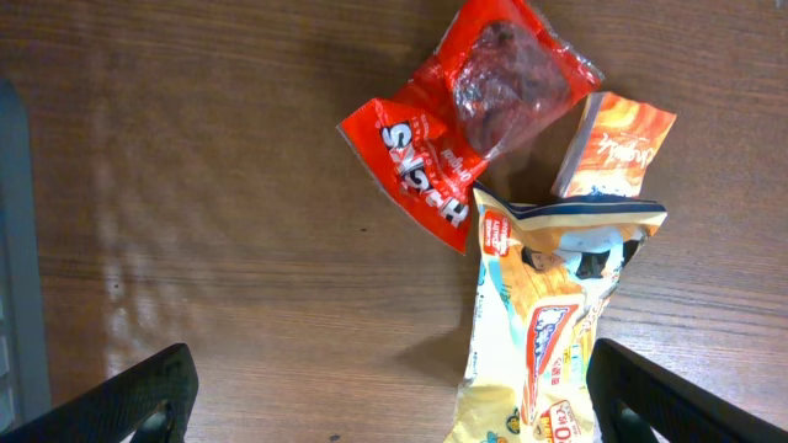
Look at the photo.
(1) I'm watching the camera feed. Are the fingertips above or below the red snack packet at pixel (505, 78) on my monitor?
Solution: below
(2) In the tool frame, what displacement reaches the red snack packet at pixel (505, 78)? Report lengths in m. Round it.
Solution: 0.07 metres right, 0.04 metres up and 0.19 metres forward
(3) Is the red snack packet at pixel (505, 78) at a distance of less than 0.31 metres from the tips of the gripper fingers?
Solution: yes
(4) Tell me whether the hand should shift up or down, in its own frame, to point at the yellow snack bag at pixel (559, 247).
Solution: down
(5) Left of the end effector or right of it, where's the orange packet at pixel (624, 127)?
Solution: right
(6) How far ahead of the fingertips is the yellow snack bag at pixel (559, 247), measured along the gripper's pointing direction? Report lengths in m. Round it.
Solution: roughly 0.14 metres
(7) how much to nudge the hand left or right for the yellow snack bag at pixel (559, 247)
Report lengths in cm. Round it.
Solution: 10 centimetres right
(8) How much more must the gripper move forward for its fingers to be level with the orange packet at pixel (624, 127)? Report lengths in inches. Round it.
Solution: roughly 7 inches
